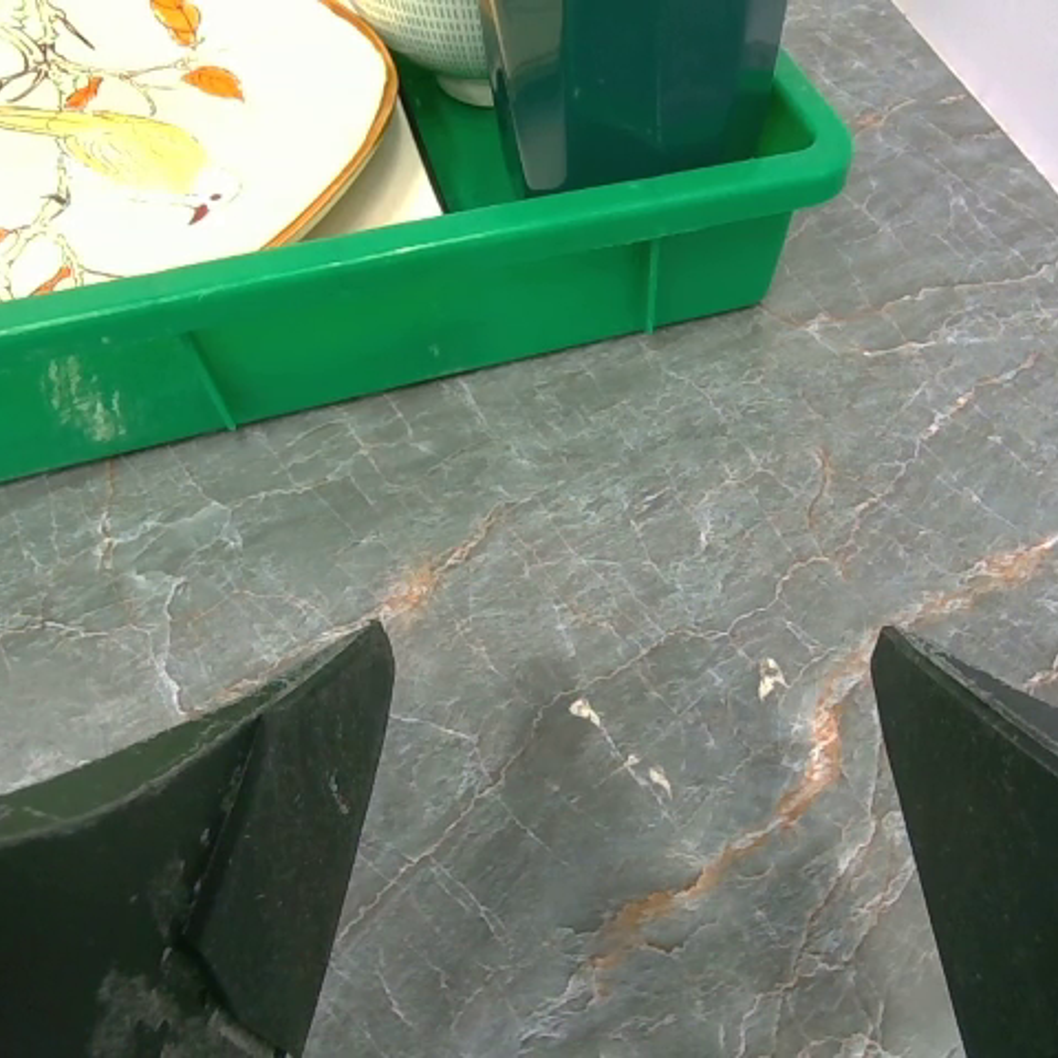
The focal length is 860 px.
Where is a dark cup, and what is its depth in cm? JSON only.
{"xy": [616, 89], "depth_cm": 21.8}
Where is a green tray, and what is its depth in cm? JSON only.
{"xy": [78, 375], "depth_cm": 21.0}
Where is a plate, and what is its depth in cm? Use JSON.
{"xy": [135, 137], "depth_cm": 28.5}
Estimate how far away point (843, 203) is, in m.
0.321
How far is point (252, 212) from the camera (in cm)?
26.5
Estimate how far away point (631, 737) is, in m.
0.209
